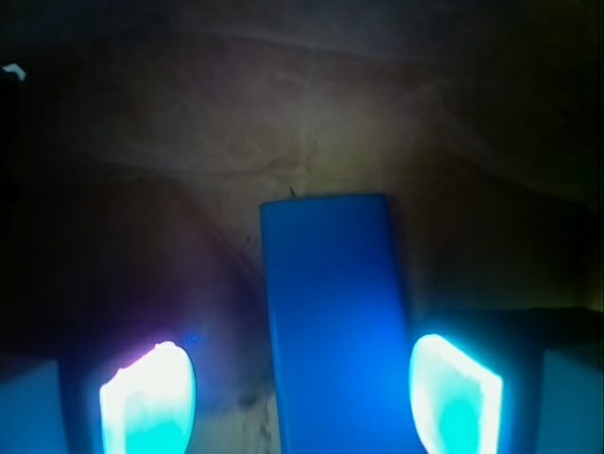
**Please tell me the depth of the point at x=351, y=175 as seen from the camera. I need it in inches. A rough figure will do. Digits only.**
3

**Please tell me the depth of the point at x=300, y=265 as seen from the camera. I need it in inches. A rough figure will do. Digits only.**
3

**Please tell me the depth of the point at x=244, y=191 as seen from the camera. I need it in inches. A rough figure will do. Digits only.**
3

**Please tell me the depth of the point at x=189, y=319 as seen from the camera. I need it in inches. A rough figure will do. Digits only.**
3

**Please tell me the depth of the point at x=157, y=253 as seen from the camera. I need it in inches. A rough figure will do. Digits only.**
3

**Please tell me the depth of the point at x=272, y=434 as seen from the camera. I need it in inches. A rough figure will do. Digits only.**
3

